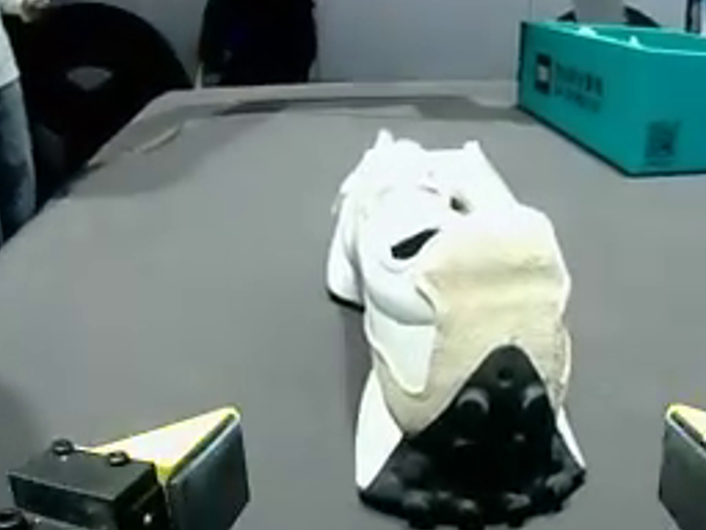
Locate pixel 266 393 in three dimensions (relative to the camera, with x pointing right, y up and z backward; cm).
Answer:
(-4.6, -6.6, -29.4)

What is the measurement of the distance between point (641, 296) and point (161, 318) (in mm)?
313

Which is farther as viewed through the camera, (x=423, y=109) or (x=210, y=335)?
(x=423, y=109)

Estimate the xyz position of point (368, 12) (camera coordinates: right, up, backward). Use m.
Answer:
(0.044, 1.169, -2.551)

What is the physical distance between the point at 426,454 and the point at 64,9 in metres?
2.856

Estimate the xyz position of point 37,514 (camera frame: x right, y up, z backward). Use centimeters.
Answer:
(-4.9, -3.8, -7.4)

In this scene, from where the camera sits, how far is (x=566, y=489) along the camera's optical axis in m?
0.211

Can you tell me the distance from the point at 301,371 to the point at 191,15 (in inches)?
101.12

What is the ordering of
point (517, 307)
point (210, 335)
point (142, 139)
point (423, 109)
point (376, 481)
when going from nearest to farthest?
point (517, 307) → point (376, 481) → point (210, 335) → point (142, 139) → point (423, 109)

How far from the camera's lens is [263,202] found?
0.535m

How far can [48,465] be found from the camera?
79 millimetres

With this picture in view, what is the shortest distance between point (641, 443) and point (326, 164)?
47.2cm

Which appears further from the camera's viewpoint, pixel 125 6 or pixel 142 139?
pixel 125 6

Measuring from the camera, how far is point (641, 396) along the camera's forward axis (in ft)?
0.881

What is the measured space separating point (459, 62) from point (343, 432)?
107.23 inches

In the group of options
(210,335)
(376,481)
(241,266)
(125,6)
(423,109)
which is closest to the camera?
(376,481)

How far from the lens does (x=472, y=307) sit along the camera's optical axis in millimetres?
178

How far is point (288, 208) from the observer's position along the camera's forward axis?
1.716 ft

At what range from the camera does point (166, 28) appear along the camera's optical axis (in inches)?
97.66

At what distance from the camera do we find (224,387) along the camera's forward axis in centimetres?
29.8

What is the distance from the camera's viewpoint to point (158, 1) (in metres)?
2.417

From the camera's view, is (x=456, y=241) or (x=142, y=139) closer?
(x=456, y=241)

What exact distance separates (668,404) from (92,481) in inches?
10.66
